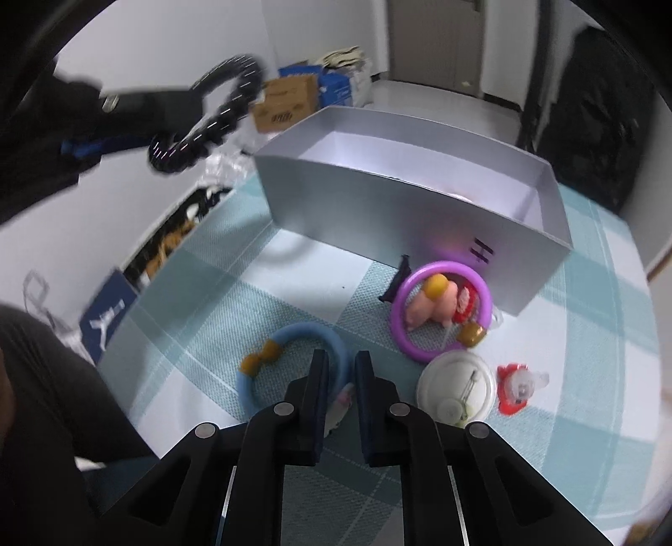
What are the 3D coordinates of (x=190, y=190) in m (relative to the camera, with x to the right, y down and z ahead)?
(-0.610, -0.405, 0.852)

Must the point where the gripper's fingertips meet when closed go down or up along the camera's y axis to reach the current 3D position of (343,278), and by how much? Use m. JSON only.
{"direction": "up", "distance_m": 0.044}

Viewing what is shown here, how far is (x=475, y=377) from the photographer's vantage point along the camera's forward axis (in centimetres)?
10.7

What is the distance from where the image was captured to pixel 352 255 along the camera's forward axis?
165mm

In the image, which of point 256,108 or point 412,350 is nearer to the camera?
point 412,350

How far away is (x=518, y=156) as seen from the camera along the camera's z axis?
134 mm

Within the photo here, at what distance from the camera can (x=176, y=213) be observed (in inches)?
32.12

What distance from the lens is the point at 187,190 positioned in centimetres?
84.5

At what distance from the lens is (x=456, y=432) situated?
6.3cm

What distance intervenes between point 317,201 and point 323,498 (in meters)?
0.16

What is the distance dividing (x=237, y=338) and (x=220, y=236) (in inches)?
3.63

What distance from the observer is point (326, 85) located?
2.978ft

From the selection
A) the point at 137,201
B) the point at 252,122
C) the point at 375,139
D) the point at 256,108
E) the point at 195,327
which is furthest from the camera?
the point at 252,122

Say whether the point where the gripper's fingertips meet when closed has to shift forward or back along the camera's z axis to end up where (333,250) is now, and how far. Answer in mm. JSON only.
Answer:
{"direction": "forward", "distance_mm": 39}

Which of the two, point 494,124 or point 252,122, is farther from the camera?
point 494,124

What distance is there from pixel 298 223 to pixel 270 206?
0.03 metres

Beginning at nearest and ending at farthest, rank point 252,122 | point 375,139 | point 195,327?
point 195,327, point 375,139, point 252,122

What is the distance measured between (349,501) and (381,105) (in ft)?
6.07

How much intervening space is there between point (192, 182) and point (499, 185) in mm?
1057

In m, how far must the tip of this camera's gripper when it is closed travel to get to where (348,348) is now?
0.008

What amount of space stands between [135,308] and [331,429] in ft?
0.56

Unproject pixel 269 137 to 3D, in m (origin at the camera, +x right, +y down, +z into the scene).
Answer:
(-0.304, -0.640, 0.914)

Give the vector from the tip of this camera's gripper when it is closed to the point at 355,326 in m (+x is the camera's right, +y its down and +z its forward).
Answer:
(0.006, -0.018, 0.009)

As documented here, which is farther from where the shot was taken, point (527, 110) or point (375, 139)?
point (527, 110)

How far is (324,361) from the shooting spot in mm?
103

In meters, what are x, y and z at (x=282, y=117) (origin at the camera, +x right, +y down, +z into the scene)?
(-0.248, -0.717, 0.872)

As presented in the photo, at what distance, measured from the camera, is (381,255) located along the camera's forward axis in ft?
0.51
